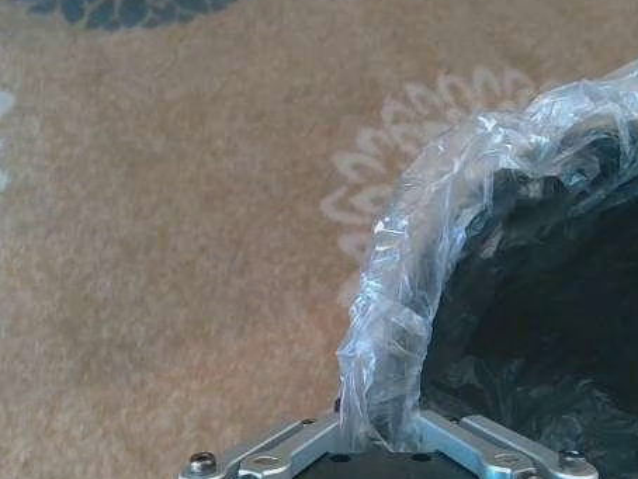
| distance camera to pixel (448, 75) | 66.9 cm |
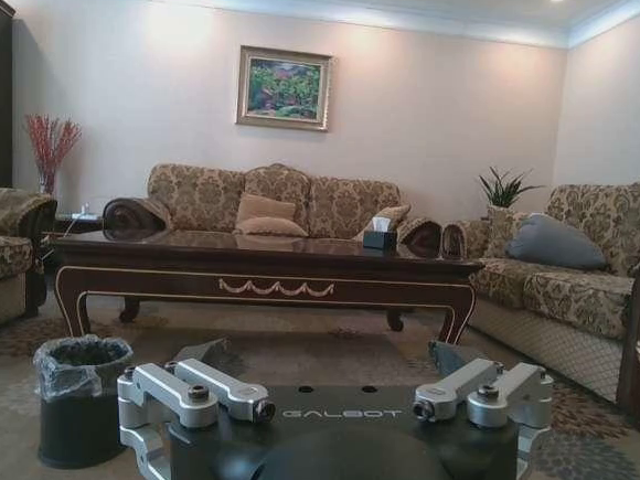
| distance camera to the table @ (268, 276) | 171.0 cm |
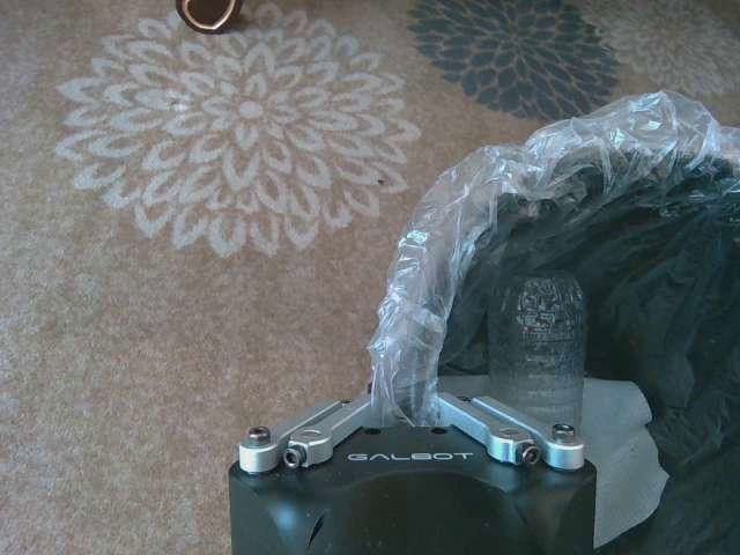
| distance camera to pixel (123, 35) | 62.4 cm |
